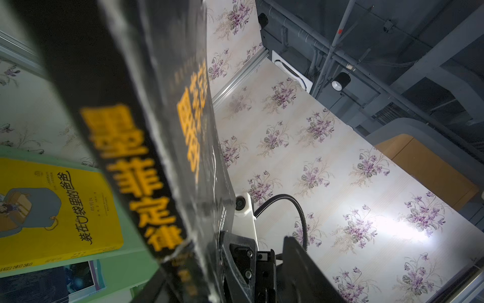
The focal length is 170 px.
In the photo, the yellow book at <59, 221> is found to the left of the gripper.
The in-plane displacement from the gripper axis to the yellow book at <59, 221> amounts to 249 millimetres left and 104 millimetres down.
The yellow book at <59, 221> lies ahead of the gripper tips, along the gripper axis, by 113 millimetres.
